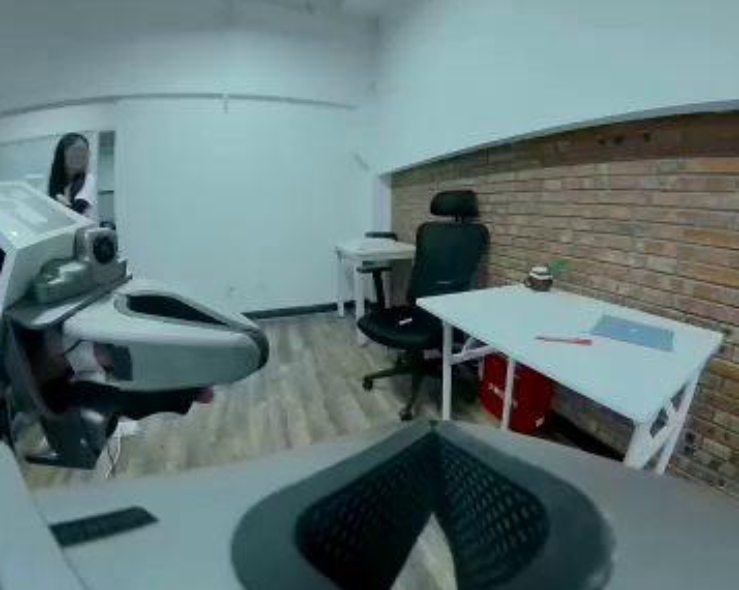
Comparing the desk located at x=526, y=334 and point x=191, y=220, the more distant object is point x=191, y=220.
The nearer to the camera, of point x=688, y=377 and point x=214, y=52, is point x=688, y=377.
The Euclidean distance from point x=191, y=220 to point x=427, y=338 measures 8.0 ft.
The range from the camera to point x=398, y=218 is 9.9 ft.
From the lens, point x=491, y=112 is about 4.5 ft away.
From the lens, point x=427, y=338 is about 5.0 ft away.
